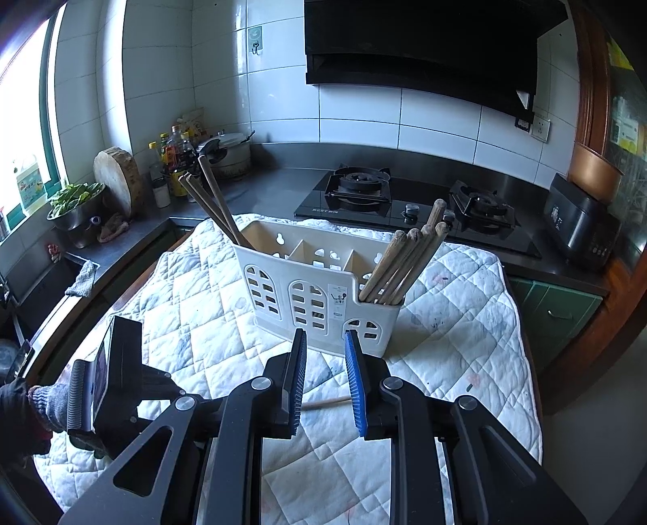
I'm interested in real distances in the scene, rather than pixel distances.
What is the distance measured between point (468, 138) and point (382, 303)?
94.3cm

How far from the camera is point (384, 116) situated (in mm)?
822

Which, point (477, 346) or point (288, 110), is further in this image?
point (288, 110)

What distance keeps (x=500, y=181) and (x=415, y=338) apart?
0.918 m

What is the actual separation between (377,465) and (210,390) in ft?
0.715

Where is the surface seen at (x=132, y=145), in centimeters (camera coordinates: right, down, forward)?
(-76.0, -52.0, 67.8)

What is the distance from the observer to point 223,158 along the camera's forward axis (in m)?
0.843

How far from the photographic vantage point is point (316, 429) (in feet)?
0.786

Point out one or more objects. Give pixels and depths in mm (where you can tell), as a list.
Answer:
- chopstick (328, 402): 265 mm
- holder (320, 287): 247 mm
- wooden board (121, 178): 584 mm
- gas stove (417, 202)

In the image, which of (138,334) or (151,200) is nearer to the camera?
(138,334)

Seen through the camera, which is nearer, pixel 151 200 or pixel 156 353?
pixel 156 353

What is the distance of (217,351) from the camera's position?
0.316 metres

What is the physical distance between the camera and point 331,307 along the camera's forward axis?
0.862 feet

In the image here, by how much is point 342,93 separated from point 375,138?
237mm

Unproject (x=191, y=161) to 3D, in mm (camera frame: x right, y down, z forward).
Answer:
(-489, -424, 764)

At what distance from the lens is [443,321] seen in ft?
1.153

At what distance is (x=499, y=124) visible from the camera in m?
0.673

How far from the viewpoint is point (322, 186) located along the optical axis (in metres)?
0.821
